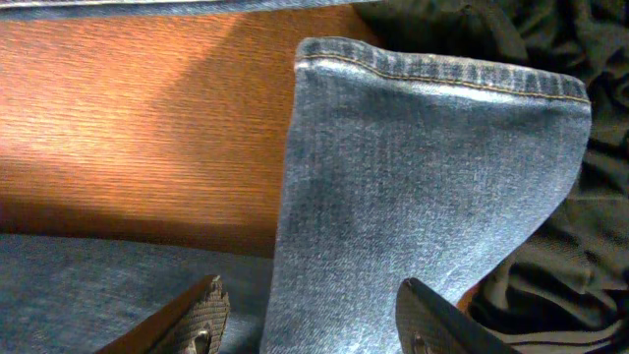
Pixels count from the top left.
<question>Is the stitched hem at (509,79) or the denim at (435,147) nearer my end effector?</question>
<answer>denim</answer>
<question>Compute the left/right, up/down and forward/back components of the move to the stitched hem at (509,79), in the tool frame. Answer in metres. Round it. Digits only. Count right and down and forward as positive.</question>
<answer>(+0.09, -0.05, +0.07)</answer>
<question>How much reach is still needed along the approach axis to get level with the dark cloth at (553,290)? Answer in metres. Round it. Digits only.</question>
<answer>0.08</answer>
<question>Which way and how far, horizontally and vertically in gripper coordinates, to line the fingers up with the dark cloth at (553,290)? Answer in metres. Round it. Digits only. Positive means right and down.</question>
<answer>(+0.15, +0.08)</answer>
